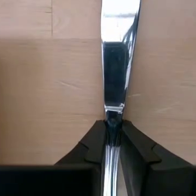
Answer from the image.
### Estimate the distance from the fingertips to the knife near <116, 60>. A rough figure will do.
approx 4 centimetres

